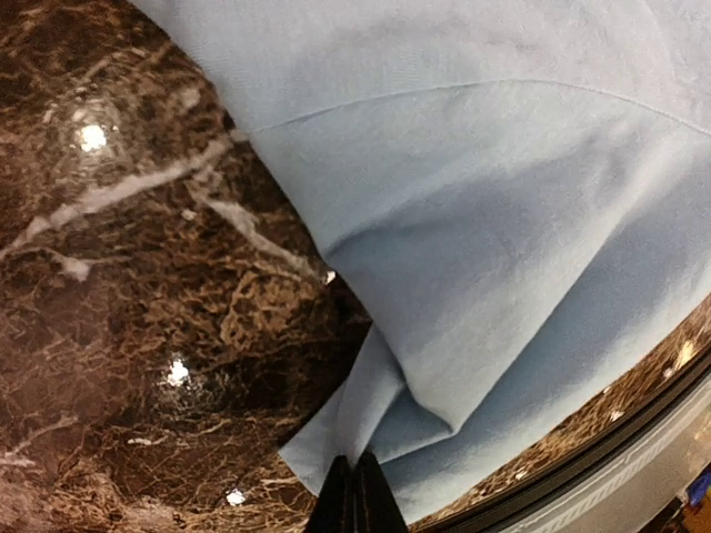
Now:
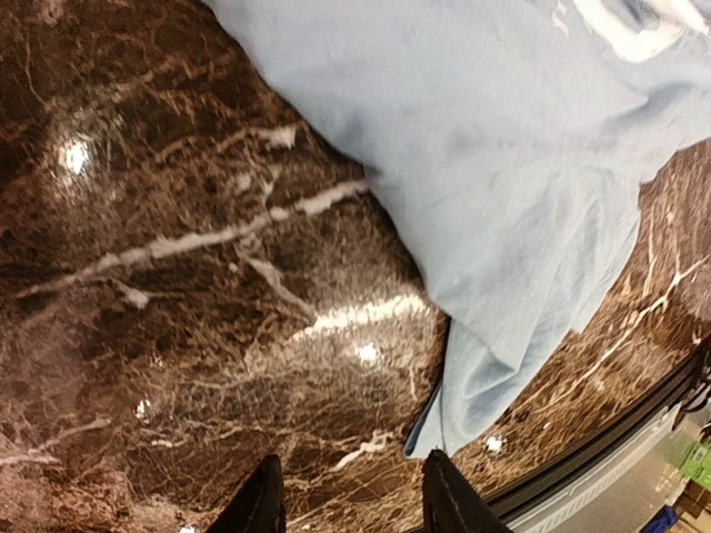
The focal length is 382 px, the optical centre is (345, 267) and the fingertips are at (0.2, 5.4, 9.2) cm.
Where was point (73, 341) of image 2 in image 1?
[18, 329]
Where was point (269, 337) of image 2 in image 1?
[248, 303]
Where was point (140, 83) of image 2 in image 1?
[54, 2]
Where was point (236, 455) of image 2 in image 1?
[229, 452]
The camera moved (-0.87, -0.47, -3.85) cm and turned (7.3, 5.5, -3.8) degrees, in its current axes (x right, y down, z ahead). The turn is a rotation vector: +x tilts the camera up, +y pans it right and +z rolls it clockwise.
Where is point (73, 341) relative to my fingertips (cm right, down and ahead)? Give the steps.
Same point in image 1: (18, 329)
Lens distortion: too large to triangulate
Depth ≈ 10.7 cm
Right of the camera ≈ -9.4 cm
Down from the camera ≈ 2.5 cm
Offset = (right, down, depth) − fingertips = (-9.4, 2.5, 10.7) − (0.2, 5.4, 9.2) = (-9.6, -2.9, 1.5) cm
Between the fingers? no
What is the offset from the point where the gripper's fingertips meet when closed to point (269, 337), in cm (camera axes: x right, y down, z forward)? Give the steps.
Same point in image 1: (248, 303)
Lens distortion: small
Corrected for the turn = (248, 303) rotated by (-7.3, -5.5, 3.8) degrees = (201, 347)
Parallax in x = 201 − 269 = -68 px
Pixels from centre = 201 − 345 = -144 px
Depth = (focal length × move right − pixels from centre × move ahead) / parallax = (382 × (-0.87) − (-144) × (-3.85)) / (-68) = (-332.34 − 554.4) / (-68) = -886.74 / (-68) = 13.0 cm
Right of the camera = (x − centre x) × depth / focal length = (269 − 345) × 13.0 / 382 = -2.6 cm
Down from the camera = (y − centre y) × depth / focal length = (337 − 267) × 13.0 / 382 = 2.4 cm
Offset = (right, down, depth) − fingertips = (-2.6, 2.4, 13.0) − (0.2, 5.4, 9.2) = (-2.8, -3.0, 3.8) cm
Between the fingers? no
